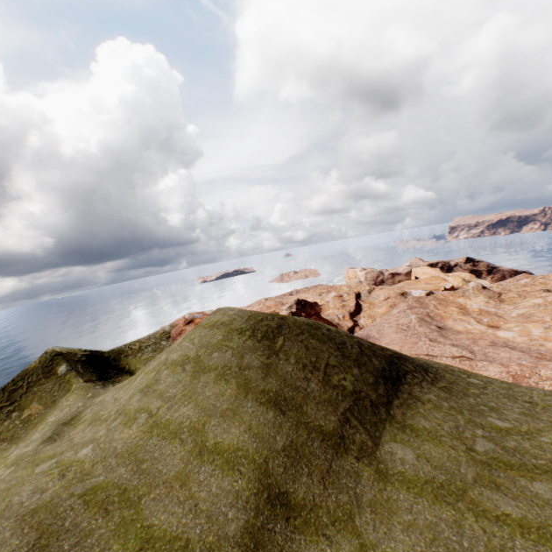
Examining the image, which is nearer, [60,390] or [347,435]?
[347,435]

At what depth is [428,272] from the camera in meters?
78.5

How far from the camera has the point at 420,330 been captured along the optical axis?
3615cm

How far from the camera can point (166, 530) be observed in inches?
325

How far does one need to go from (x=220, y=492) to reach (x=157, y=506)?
1994 mm

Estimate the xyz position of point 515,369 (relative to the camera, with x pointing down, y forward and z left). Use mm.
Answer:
(7926, 23552, -20124)

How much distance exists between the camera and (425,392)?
1604 centimetres

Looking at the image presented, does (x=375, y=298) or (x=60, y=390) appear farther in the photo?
(x=375, y=298)

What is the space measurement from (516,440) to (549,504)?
13.2 ft

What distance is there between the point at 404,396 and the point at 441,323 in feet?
90.3

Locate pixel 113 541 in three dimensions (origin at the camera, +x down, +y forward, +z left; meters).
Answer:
(7.57, 7.90, 4.60)

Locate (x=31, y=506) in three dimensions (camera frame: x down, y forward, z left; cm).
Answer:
(746, 900, 787)

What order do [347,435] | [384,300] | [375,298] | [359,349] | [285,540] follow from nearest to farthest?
[285,540]
[347,435]
[359,349]
[384,300]
[375,298]

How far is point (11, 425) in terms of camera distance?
73.5 ft

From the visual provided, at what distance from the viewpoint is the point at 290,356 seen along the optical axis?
1534 cm

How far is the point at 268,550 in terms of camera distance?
7945mm

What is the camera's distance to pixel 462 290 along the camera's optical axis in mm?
49575

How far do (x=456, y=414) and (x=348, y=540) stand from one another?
9650 millimetres

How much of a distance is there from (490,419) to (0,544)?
2003cm

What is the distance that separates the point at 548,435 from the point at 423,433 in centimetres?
615

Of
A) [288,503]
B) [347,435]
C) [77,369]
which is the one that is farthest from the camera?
[77,369]

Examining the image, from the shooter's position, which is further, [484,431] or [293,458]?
[484,431]

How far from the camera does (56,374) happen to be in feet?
85.2
